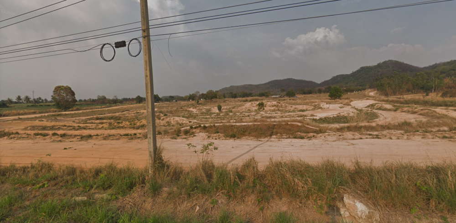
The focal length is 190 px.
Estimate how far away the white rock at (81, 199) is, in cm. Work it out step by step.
Endpoints: (73, 199), (87, 198)
Actual size ≈ 41.0 cm
Size in the image = sqrt((87 - 73)^2 + (199 - 198)^2) = 14 px
Depth = focal length * actual size / size in the image = 190 * 41.0 / 14 = 556.4 cm
